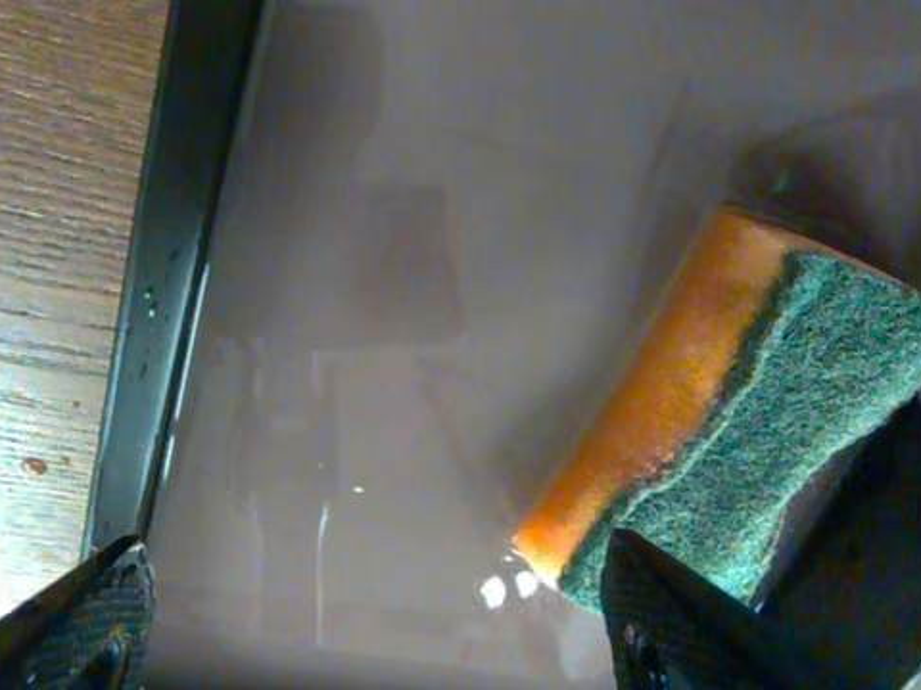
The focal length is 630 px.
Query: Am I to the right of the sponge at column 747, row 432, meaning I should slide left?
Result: no
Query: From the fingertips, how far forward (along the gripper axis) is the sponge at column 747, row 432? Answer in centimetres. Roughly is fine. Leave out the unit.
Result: 4
